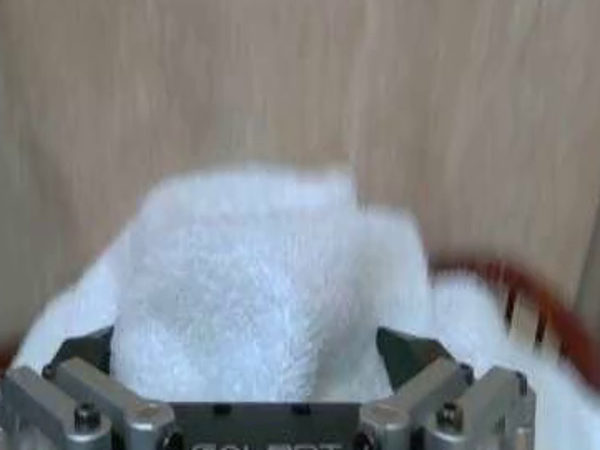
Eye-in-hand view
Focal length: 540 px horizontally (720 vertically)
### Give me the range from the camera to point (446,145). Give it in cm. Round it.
Its depth is about 33 centimeters.

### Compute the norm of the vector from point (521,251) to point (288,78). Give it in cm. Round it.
19 centimeters or so.

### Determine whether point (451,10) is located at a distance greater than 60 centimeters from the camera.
no

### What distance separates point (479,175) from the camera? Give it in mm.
Maybe 346 millimeters.

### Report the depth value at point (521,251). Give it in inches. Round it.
Somewhere near 15 inches.

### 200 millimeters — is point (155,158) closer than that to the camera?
no

